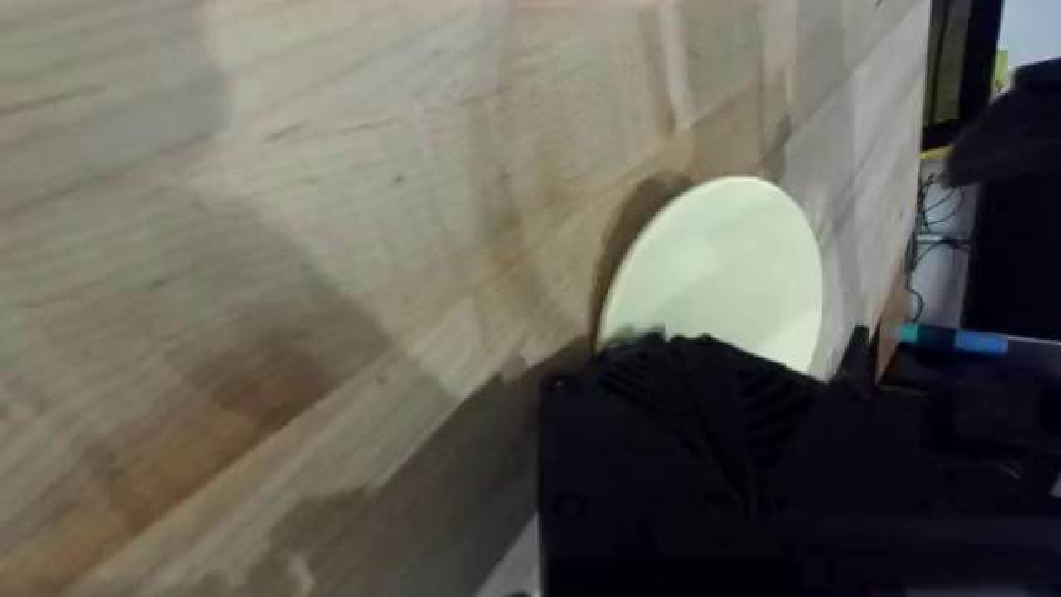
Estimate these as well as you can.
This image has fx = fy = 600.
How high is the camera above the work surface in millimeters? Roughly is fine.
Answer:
100 mm
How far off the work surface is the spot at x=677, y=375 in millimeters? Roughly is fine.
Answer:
43 mm
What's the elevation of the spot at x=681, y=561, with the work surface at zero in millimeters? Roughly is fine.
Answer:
69 mm
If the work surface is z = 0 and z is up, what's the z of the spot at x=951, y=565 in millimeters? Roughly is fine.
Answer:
99 mm
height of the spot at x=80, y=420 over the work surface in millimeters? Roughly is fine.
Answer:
0 mm
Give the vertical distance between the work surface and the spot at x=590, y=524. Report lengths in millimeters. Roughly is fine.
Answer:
51 mm
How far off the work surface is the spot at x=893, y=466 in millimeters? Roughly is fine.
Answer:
88 mm
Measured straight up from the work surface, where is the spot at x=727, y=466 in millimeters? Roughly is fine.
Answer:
64 mm
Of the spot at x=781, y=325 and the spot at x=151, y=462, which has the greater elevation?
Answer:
the spot at x=781, y=325
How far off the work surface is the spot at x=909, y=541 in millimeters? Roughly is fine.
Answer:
94 mm
